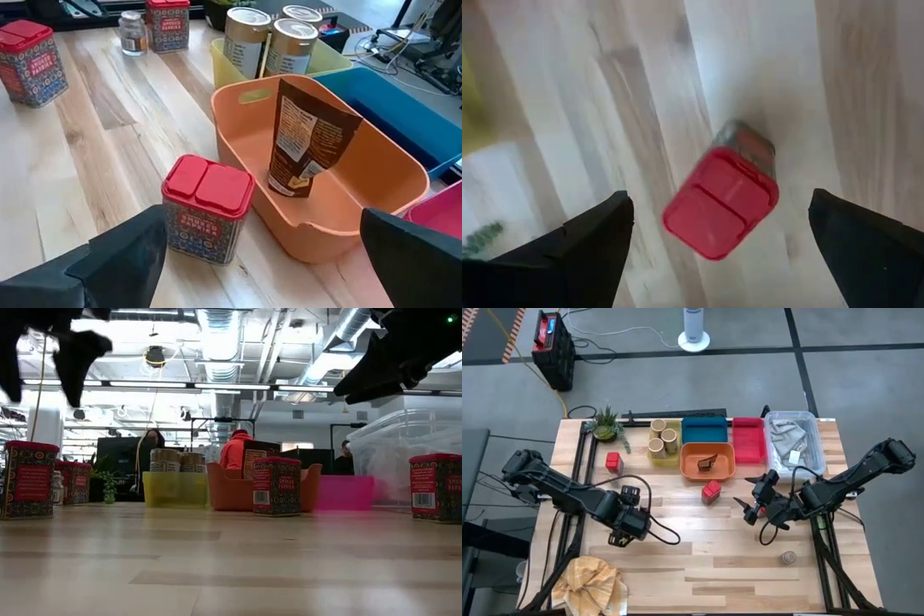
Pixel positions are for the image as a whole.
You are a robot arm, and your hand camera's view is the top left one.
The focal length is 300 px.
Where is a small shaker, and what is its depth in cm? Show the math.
Pixel: (131, 32)
Opposite edges: (120, 34), (146, 31)
Span in pixels = sqrt((146 - 120)^2 + (34 - 31)^2) = 26 px
Actual span: about 4.1 cm
Depth = focal length * actual span / span in pixels = 300 * 4.1 / 26 = 47.3 cm
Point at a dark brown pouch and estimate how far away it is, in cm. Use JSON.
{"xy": [304, 137], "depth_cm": 27.8}
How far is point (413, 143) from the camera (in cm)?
40.7
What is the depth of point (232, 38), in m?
0.384
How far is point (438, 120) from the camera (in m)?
0.372
